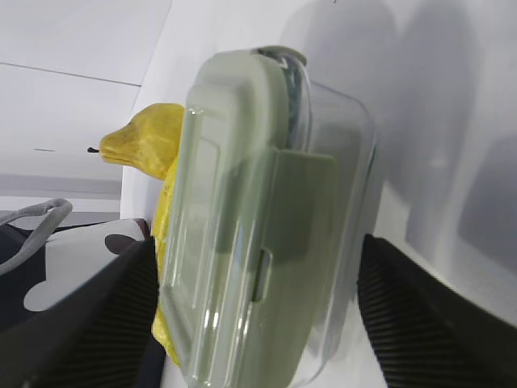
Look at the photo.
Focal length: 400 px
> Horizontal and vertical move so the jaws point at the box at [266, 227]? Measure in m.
Right by 0.004 metres / up by 0.006 metres.
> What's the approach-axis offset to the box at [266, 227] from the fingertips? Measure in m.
0.011 metres.
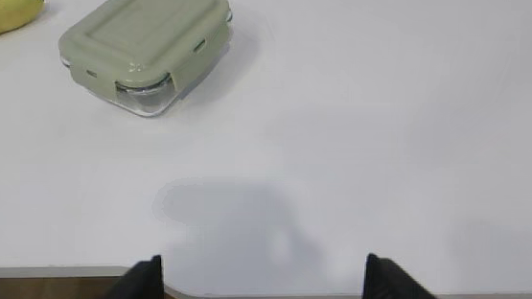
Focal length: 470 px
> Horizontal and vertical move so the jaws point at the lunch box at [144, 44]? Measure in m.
Left by 0.090 metres / up by 0.024 metres.
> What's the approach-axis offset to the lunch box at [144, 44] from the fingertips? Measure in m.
0.299 metres.
